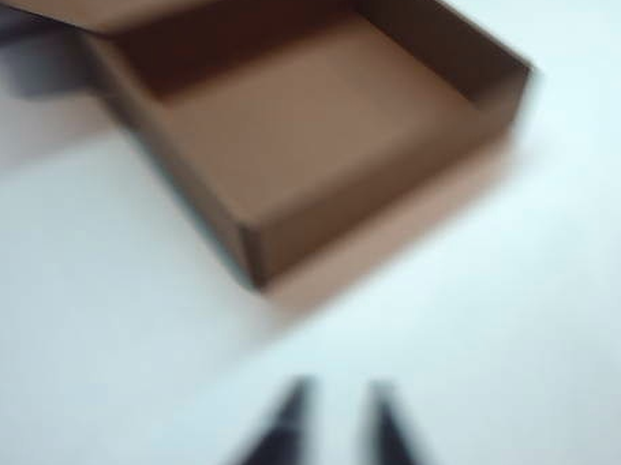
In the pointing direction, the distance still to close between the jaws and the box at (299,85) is 14 in.
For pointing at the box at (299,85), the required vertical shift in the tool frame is down.
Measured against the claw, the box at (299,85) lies left.
